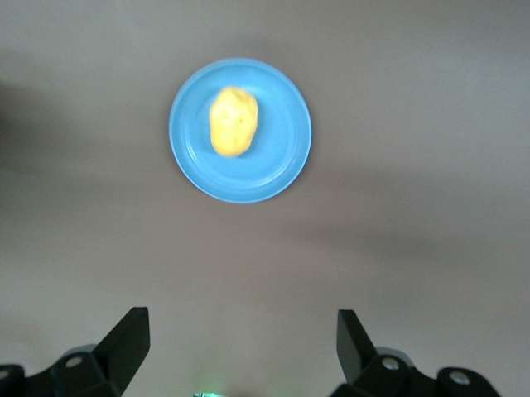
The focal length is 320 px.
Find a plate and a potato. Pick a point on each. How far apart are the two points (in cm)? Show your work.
Plate: pixel (281, 152), depth: about 48.0 cm
Potato: pixel (232, 121), depth: about 40.8 cm
Difference across the image: about 7.1 cm
Depth difference = 48.0 - 40.8 = 7.2 cm
Total distance = sqrt(difference across the image^2 + depth difference^2) = sqrt(7.1^2 + 7.2^2) = 10.1 cm
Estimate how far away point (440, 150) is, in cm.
48.5
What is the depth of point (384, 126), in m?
0.474
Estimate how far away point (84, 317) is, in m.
0.589
